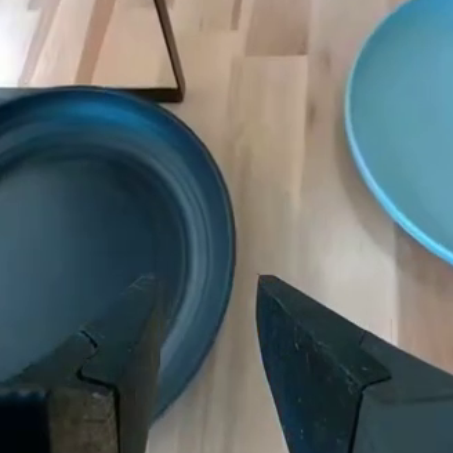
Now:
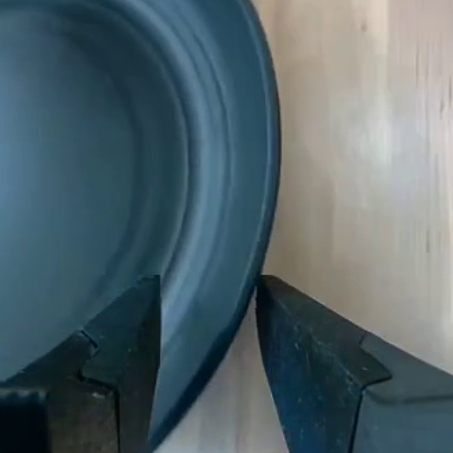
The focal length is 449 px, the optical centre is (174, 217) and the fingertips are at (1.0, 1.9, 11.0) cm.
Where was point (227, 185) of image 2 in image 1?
[208, 282]
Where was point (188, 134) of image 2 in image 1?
[188, 250]
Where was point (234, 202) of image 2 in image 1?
[212, 292]
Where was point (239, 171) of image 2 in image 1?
[214, 271]
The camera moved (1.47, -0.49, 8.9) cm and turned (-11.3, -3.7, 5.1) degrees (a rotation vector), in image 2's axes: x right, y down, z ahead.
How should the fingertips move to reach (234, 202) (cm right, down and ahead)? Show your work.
Same point in image 1: (212, 292)
Lens distortion: small
Corrected for the turn = (212, 292) rotated by (11.3, 3.7, -5.1) degrees = (243, 198)
Parallax in x = 243 - 234 = 9 px, too small to triangulate
Depth ~ 11.5 cm
Right of the camera = (x - centre x) * depth / focal length = (234 - 174) * 11.5 / 449 = 1.5 cm
Down from the camera = (y - centre y) * depth / focal length = (202 - 217) * 11.5 / 449 = -0.4 cm
Offset = (right, down, depth) - fingertips = (1.5, -0.4, 11.5) - (1.0, 1.9, 11.0) = (0.5, -2.3, 0.5) cm
Is that point where the fingertips would close? no
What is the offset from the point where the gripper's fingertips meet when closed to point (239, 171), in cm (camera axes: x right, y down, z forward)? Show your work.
Same point in image 1: (214, 271)
Lens distortion: small, but the parallax is too slight for a reliable depth
Depth ~ 11.6 cm
Right of the camera = (x - centre x) * depth / focal length = (239 - 174) * 11.6 / 449 = 1.7 cm
Down from the camera = (y - centre y) * depth / focal length = (171 - 217) * 11.6 / 449 = -1.2 cm
Offset = (right, down, depth) - fingertips = (1.7, -1.2, 11.6) - (1.0, 1.9, 11.0) = (0.7, -3.1, 0.6) cm
Is that point where the fingertips would close? no
